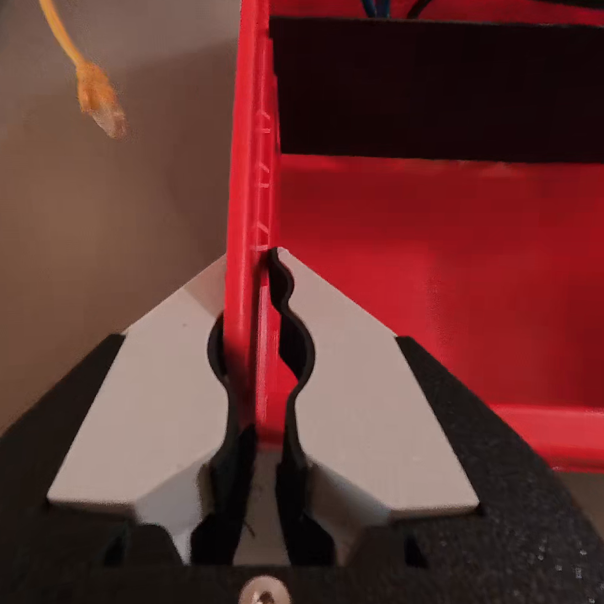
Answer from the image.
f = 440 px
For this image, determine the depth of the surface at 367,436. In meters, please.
Roughly 0.076 m.
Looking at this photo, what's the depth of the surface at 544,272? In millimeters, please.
I'd estimate 228 mm.
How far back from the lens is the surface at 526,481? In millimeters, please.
71 mm.
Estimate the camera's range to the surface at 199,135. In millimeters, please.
268 mm from the camera.
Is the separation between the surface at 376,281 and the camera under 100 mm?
no
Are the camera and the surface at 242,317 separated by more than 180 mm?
no
